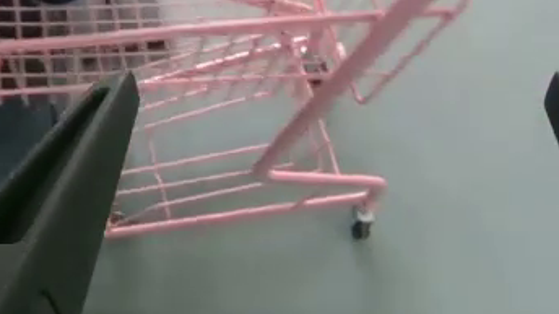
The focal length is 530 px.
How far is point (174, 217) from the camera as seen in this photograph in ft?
3.633

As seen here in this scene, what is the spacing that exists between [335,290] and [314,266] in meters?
0.064

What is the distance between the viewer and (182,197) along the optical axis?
1119 millimetres

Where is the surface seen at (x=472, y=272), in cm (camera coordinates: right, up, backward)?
(42.0, -24.9, -117.2)

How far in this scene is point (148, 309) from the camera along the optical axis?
105.7 centimetres

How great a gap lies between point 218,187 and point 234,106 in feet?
0.627

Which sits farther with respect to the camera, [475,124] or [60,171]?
[475,124]

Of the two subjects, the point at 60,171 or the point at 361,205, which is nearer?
the point at 60,171

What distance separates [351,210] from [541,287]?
17.68 inches

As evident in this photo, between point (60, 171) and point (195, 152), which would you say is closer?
point (60, 171)

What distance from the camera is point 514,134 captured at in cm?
130.2

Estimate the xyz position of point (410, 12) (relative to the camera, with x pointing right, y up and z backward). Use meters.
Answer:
(0.108, 0.118, -0.425)

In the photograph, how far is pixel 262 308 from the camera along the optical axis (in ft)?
3.570

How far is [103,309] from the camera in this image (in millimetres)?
1044

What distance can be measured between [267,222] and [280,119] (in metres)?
0.235

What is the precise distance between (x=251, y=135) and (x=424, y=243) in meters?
0.448

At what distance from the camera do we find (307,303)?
110.4cm

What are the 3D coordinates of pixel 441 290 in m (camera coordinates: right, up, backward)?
(0.344, -0.280, -1.149)

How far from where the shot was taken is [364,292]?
112.6 cm

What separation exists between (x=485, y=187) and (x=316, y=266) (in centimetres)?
44.6

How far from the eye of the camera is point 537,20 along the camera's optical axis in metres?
1.430
